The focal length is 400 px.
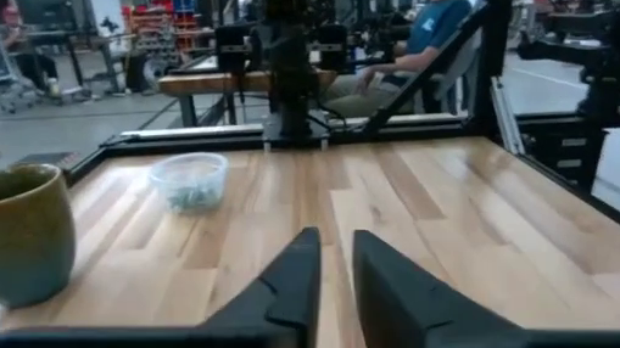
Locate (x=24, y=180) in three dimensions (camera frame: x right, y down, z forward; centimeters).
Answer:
(-29.5, 0.7, 40.1)

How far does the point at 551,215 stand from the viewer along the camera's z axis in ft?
1.661

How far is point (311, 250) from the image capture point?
9.2 centimetres

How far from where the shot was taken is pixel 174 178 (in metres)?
0.604

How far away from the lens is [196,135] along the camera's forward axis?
0.851 meters

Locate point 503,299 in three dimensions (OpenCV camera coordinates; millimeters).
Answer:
(182, 119, 368)

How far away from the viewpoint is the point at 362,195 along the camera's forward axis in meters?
0.587

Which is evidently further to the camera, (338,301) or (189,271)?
(189,271)

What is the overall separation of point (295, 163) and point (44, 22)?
533.8cm

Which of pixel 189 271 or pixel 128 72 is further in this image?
pixel 128 72

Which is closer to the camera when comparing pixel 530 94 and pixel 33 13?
pixel 530 94

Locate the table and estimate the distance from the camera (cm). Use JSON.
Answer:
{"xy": [400, 215], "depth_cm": 52.7}

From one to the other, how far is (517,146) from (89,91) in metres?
5.251

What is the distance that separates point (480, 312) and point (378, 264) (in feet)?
0.078

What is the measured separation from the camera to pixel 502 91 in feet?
2.439

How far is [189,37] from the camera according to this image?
14.948ft

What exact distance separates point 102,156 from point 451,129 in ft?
2.319

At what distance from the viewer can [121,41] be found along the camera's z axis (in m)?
4.805
